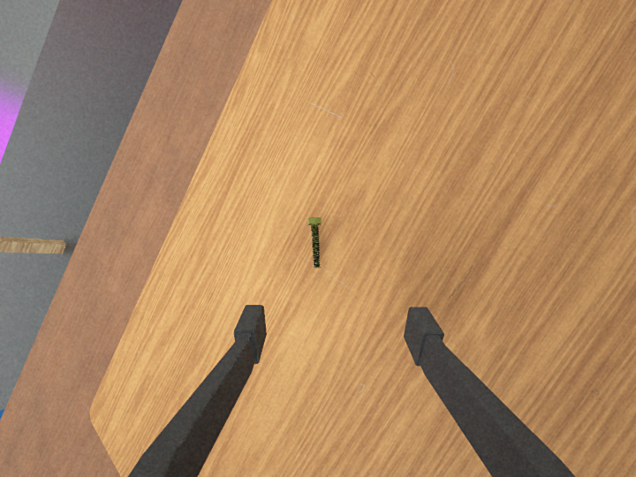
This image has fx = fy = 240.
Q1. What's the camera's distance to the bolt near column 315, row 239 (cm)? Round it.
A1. 18 cm.

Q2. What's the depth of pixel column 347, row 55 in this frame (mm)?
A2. 187 mm.

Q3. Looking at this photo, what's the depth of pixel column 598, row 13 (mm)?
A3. 129 mm.

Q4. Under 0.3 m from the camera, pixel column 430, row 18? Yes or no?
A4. Yes.

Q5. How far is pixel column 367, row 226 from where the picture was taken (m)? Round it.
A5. 0.17 m.

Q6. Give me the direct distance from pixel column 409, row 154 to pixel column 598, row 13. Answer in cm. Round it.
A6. 12 cm.

